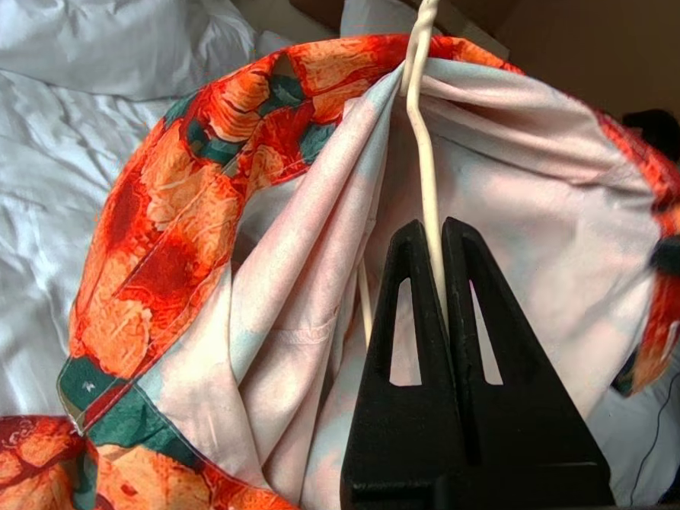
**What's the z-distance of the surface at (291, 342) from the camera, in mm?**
From where the picture was taken, the surface at (291, 342) is about 188 mm away.

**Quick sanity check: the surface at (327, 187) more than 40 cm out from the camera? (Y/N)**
N

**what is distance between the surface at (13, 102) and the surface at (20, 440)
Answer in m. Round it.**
The 3D distance between the surface at (13, 102) and the surface at (20, 440) comes to 0.51 m.

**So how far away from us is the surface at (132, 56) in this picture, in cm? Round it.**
Seen from the camera, the surface at (132, 56) lies at a depth of 84 cm.

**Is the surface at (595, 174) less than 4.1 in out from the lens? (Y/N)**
N

